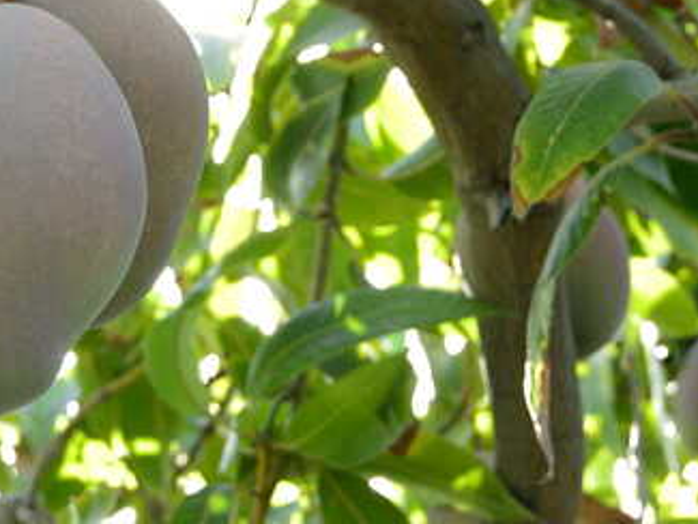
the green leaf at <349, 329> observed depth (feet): 4
